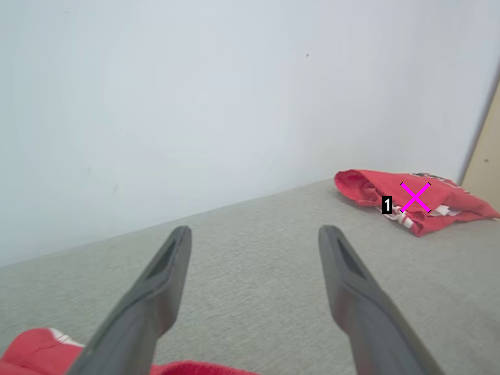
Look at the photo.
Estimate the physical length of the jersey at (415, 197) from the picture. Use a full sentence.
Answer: The true length of the jersey at (415, 197), not its pixel size, is 20.7 centimeters.
